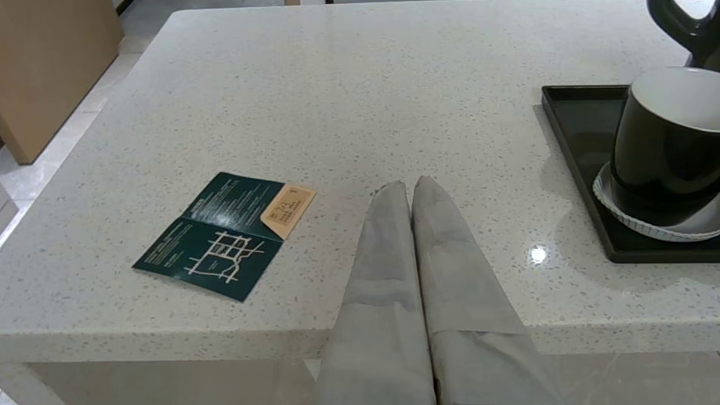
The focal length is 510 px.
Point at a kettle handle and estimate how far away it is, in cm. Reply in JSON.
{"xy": [684, 27], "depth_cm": 42.2}
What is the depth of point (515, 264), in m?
0.380
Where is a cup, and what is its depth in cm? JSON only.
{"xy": [673, 135], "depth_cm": 33.2}
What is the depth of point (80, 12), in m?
2.323
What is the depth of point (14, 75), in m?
1.876
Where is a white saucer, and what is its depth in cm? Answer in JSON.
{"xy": [708, 223], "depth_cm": 38.5}
